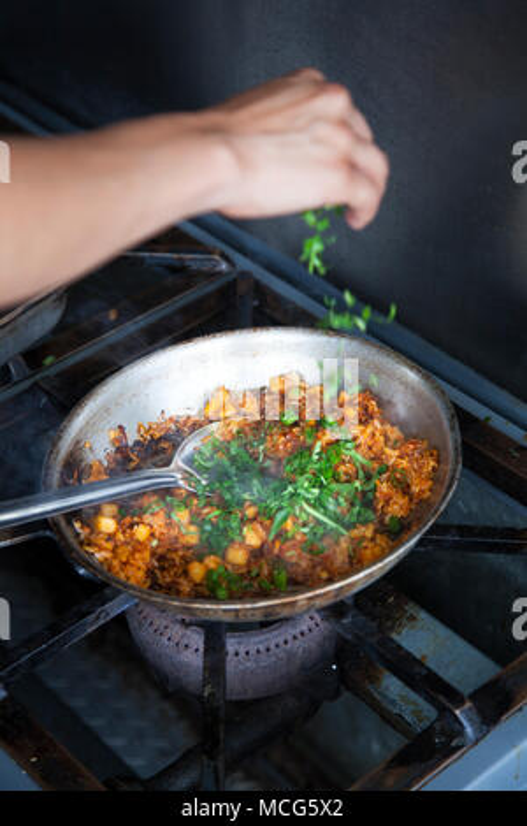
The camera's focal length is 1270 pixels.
The real-world length of the stove burner comes to approximately 12.0 centimetres.
The photo places the stainless steel frying pan @ (241, 373) at a depth of 84.4 centimetres.
The stove burner sits 76.8 centimetres from the camera.
The stove burner @ (245, 652) and the stainless steel frying pan @ (241, 373) are 18.8 centimetres apart.
